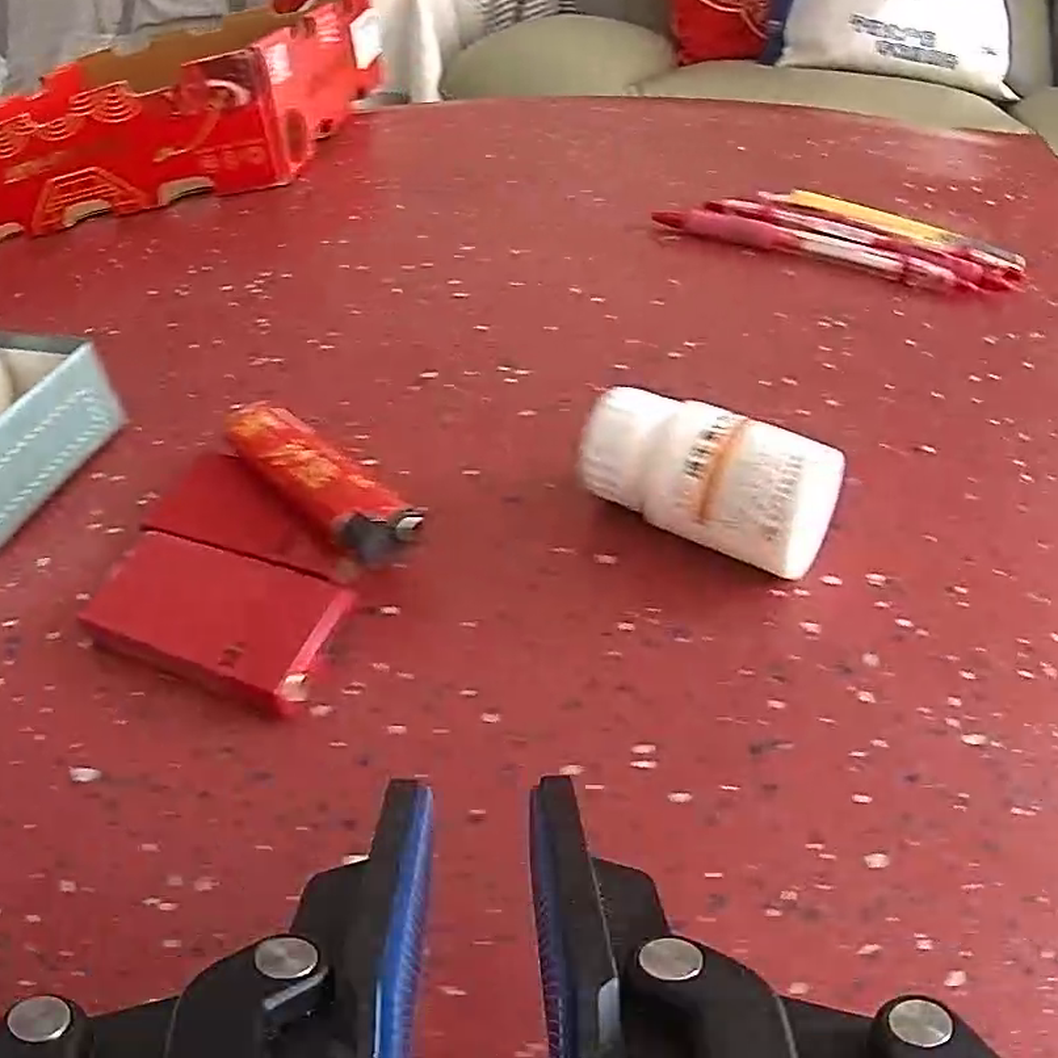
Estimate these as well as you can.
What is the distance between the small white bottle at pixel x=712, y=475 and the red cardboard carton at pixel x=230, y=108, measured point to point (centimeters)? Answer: About 38.0 cm.
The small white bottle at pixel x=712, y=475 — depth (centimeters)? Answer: About 17.4 cm.
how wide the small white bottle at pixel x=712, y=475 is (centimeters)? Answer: About 3.1 cm.
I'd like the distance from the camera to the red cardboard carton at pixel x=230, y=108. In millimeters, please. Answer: About 384 mm.
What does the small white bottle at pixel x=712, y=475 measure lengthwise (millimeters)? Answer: About 62 mm.
